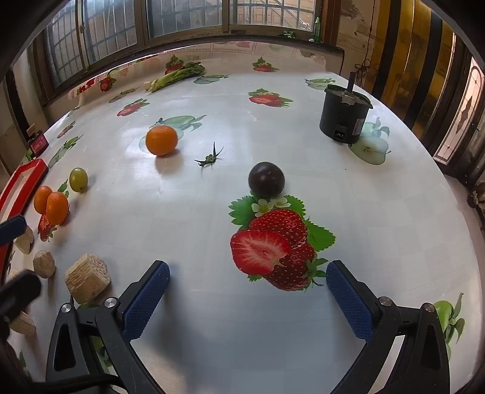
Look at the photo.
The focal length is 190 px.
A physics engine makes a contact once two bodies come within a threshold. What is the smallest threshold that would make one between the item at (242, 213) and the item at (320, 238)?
3.7 cm
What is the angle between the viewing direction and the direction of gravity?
39°
